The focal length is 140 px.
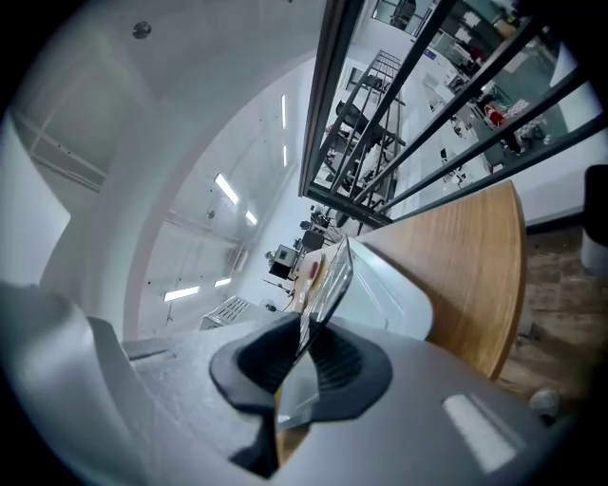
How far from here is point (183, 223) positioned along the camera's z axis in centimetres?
262.5

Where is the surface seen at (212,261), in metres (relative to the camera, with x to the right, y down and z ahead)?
(-3.036, 0.576, 4.206)

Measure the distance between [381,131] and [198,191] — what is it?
3.636 metres

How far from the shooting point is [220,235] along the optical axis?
166.26 inches

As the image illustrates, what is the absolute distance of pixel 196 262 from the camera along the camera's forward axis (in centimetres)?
342.5

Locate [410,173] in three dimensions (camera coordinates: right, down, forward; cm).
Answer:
(108.8, -72.9, 118.6)

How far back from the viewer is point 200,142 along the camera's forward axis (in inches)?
43.40

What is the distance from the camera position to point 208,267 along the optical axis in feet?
13.401

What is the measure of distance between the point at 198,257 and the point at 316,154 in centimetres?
422.2

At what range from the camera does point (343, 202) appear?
0.989m

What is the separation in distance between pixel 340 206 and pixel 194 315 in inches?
209.57

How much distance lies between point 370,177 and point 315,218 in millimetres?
1721

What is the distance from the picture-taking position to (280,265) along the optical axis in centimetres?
329.9

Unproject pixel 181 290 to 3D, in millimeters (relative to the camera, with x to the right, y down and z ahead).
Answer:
(-2790, 1067, 2574)

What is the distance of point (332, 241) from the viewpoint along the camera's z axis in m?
3.350

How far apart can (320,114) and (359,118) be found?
1.564 m

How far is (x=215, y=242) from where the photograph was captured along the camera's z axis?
159.54 inches

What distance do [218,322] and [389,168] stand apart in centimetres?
85.1
